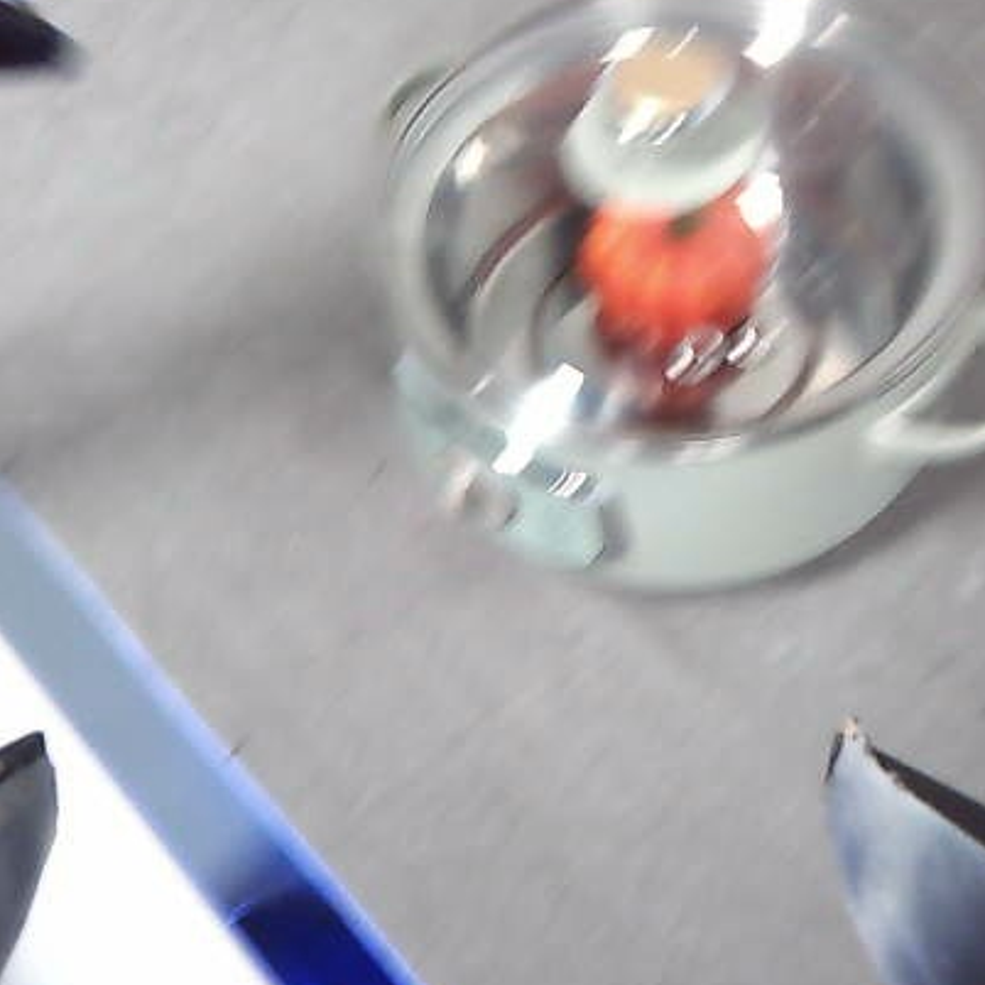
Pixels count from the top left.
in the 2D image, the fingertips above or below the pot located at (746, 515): Below
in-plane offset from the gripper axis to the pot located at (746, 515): Right 116 mm; down 70 mm
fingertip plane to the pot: 285 mm
